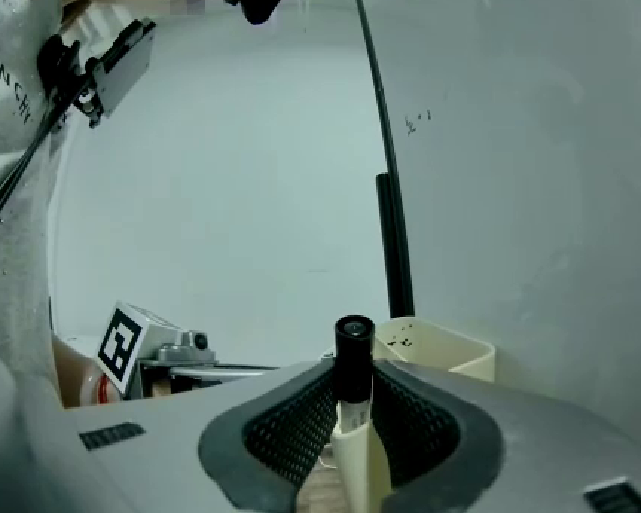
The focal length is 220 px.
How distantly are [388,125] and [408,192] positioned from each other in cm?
9.6

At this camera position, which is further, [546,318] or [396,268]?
[396,268]

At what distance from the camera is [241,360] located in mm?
1284

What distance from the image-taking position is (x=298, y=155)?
4.315 ft

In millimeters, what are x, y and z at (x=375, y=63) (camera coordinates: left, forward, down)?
(-70, 247, -271)

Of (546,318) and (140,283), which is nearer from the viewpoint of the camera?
(546,318)

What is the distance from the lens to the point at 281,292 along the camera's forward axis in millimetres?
1308

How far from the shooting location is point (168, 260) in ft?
4.057

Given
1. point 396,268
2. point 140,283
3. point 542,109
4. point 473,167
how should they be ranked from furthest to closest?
point 140,283
point 396,268
point 473,167
point 542,109

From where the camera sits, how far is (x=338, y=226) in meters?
1.333

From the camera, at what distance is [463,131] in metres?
0.123

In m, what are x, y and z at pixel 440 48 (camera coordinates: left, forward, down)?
(-0.092, 0.123, -0.168)

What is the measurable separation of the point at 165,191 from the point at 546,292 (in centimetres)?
163.2

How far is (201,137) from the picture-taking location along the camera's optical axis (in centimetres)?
126.2

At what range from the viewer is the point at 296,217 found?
1317 mm

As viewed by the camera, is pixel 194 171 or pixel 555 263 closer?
pixel 555 263

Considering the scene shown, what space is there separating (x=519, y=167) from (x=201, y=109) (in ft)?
5.699

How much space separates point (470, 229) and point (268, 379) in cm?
14.6

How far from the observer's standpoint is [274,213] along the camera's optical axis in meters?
1.304

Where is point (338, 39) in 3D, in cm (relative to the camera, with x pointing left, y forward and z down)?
(-9.2, 136.7, -174.6)

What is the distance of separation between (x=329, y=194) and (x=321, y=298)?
0.628 metres

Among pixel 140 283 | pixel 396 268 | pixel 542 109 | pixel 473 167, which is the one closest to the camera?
pixel 542 109

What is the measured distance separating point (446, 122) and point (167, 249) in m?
1.493
